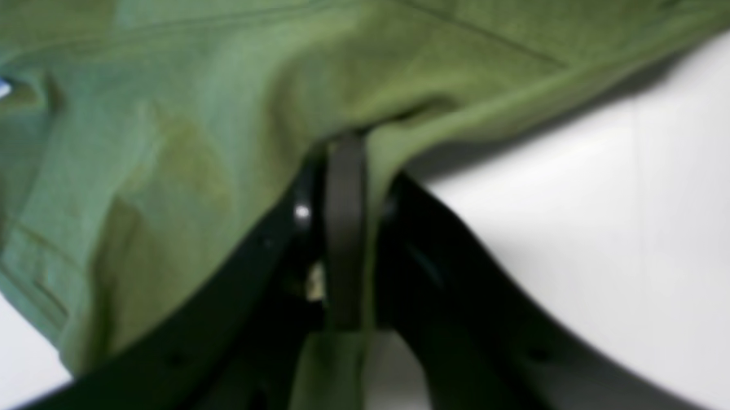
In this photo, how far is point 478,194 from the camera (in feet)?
0.408

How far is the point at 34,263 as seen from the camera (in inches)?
6.24

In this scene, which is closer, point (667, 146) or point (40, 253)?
point (667, 146)

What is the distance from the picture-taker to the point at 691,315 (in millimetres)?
114

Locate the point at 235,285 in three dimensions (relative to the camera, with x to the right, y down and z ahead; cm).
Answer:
(-2.1, 1.3, 7.3)

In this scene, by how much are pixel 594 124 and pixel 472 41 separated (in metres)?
0.038

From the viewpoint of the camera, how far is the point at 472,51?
0.371 feet

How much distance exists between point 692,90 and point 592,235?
0.139 feet

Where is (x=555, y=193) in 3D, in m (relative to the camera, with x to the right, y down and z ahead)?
(0.051, -0.003, 0.120)

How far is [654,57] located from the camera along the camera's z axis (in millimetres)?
103

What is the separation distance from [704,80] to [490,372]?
0.314 ft

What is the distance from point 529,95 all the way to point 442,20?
0.029 meters

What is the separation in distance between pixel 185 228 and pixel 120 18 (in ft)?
0.234

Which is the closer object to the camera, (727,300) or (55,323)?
(727,300)

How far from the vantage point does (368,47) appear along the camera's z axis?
11.6 cm

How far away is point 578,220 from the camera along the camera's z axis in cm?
11.9

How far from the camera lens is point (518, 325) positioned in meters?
0.064

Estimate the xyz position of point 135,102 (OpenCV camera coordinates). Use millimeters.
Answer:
(-74, -33, 144)

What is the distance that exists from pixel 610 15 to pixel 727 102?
3.6cm

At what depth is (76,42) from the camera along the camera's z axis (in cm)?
14.5
